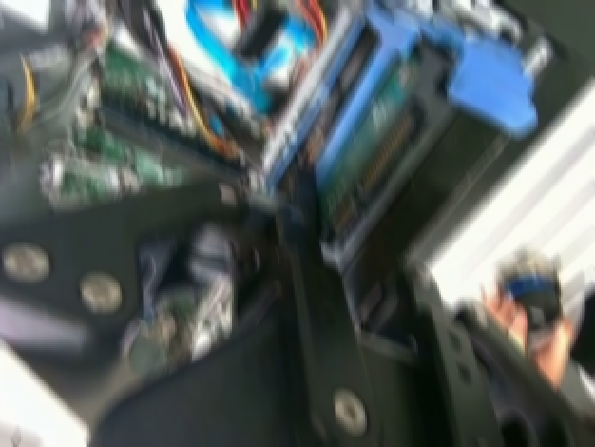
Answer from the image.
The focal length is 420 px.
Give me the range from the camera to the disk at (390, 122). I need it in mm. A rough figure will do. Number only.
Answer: 113
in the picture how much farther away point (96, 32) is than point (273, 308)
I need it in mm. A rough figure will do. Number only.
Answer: 213
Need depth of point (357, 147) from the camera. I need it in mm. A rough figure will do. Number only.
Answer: 132
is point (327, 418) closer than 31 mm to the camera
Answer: Nope
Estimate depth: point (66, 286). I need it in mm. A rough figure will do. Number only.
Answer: 65
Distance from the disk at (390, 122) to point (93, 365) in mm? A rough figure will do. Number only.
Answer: 89
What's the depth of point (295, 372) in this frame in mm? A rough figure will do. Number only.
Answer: 69
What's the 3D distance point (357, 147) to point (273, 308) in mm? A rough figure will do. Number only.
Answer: 64
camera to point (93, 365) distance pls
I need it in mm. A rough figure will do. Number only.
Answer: 65
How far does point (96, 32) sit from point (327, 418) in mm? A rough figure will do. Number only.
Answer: 330
